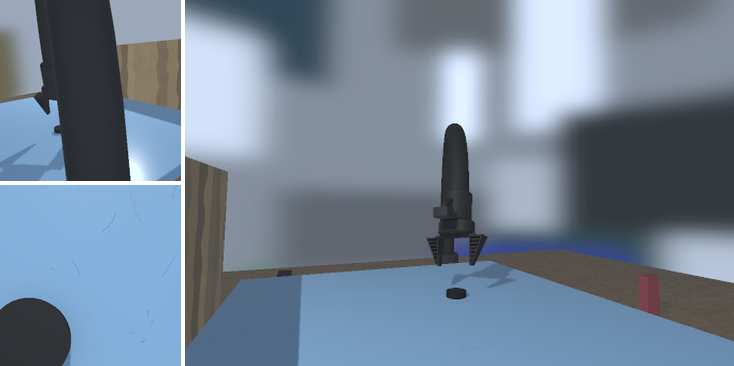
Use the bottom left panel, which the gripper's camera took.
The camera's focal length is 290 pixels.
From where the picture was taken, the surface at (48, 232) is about 182 mm away.
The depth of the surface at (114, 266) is 179 mm.
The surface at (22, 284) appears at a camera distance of 176 mm.
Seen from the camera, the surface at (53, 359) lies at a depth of 157 mm.
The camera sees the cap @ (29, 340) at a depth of 158 mm.
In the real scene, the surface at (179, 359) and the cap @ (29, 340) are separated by 84 mm, point to point.
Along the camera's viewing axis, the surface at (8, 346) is 157 mm out.
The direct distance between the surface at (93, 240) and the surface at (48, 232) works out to 28 mm.
